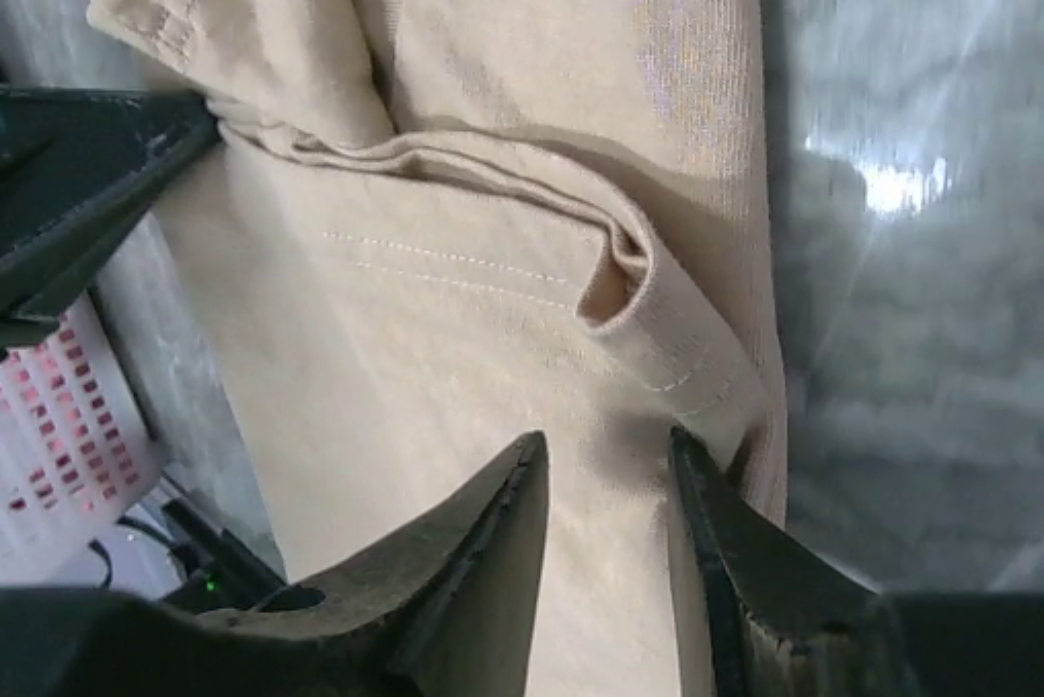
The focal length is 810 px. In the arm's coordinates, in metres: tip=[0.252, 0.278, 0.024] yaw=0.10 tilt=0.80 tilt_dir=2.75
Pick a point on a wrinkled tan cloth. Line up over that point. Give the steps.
Wrinkled tan cloth: at (475, 225)
Going straight down, the gripper lands at: (629, 441)
Offset right in the picture ~ -0.034 m
Offset up in the picture ~ 0.036 m
Picture right, in the arm's axes = (cos(yaw), sin(yaw)) = (cos(0.10), sin(0.10)) = (0.995, 0.100)
Picture up, in the arm's axes = (-sin(yaw), cos(yaw)) = (-0.100, 0.995)
Move = offset right * picture right + offset up * picture up = -0.034 * (0.995, 0.100) + 0.036 * (-0.100, 0.995) = (-0.037, 0.032) m
New position = tip + move = (0.252, 0.278) + (-0.037, 0.032) = (0.215, 0.310) m
Distance to move = sqrt((-0.037)**2 + 0.032**2) = 0.049 m
Lined up before the move (within 0.02 m)? 0.049 >= 0.02, so no
